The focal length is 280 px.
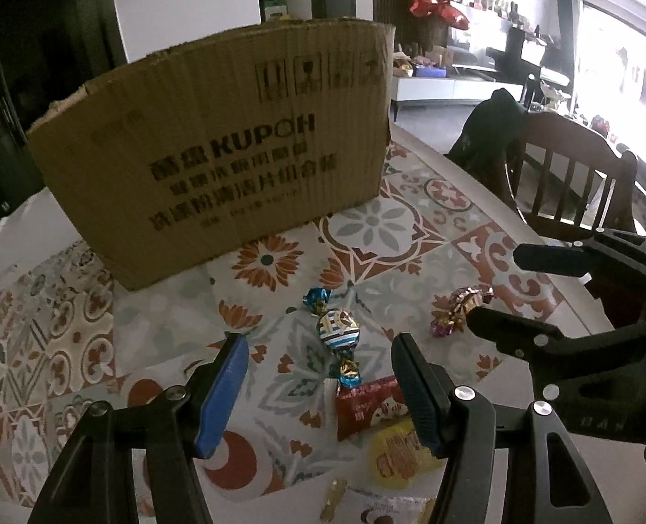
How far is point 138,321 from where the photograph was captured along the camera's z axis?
176 mm

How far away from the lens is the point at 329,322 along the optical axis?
0.510 ft

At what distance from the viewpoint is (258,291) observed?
0.627 ft

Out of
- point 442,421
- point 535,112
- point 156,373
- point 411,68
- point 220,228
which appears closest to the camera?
point 442,421

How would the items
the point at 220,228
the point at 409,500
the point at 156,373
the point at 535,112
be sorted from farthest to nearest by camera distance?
1. the point at 535,112
2. the point at 220,228
3. the point at 156,373
4. the point at 409,500

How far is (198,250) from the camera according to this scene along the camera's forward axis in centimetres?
19.4

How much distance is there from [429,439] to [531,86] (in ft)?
12.839

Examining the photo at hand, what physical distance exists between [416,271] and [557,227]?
1.320 ft

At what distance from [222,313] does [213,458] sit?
0.096 metres

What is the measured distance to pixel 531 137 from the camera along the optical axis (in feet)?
1.034

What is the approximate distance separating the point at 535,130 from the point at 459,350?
38.0 centimetres

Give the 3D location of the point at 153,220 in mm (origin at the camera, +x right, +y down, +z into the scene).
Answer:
(-108, -27, 158)

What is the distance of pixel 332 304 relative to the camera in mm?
183

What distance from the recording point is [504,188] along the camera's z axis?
1.033 ft

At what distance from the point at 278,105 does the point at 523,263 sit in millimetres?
183

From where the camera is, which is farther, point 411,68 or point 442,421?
point 411,68

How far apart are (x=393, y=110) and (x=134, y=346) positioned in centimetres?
238.4

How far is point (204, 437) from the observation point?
0.062 metres

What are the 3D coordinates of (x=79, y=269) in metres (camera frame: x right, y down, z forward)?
(-0.251, 0.007, 0.213)

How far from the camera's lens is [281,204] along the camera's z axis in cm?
20.1

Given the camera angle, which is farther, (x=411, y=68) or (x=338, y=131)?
(x=411, y=68)

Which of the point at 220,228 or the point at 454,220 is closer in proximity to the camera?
the point at 220,228

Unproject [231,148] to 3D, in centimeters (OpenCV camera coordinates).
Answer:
(-5.3, -6.6, 15.0)
